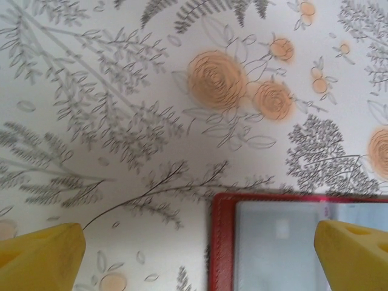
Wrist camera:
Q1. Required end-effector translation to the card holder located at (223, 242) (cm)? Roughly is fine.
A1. Relative to the gripper's fingertips, the card holder located at (223, 242) is positioned 1 cm right, 4 cm down and 3 cm forward.

